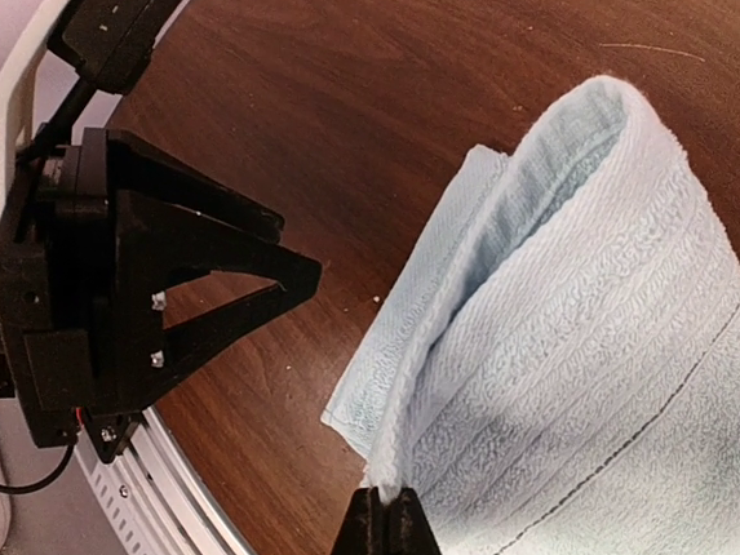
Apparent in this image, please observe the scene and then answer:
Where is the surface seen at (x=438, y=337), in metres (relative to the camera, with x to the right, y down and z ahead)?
(0.026, 0.023, 0.165)

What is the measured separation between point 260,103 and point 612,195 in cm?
21.5

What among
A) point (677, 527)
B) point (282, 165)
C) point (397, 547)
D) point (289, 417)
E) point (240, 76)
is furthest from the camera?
point (240, 76)

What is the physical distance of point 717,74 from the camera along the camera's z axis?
146 millimetres

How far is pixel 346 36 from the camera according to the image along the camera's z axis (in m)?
0.239

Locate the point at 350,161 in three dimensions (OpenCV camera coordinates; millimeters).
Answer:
(-10, -61, 225)

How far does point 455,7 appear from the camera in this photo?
0.210 m

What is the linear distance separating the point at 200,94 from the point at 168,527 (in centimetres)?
31.5

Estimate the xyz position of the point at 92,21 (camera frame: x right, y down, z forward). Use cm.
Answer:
(-6.3, -5.7, 7.3)

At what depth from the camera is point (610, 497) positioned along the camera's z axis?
0.136m

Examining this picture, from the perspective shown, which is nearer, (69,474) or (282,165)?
(282,165)

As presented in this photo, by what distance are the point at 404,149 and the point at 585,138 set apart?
0.294 feet

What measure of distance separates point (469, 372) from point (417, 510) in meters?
0.086

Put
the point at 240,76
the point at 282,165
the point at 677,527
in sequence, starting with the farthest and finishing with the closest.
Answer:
1. the point at 240,76
2. the point at 282,165
3. the point at 677,527

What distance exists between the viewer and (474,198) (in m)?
0.185

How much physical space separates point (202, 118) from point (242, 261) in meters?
0.213

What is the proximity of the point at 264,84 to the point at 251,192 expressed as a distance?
0.251 ft

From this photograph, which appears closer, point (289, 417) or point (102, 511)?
point (289, 417)

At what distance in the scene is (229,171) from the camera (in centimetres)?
26.4

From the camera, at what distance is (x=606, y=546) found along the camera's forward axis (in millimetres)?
132

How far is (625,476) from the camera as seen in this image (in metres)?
0.135

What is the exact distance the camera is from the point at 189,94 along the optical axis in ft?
0.981
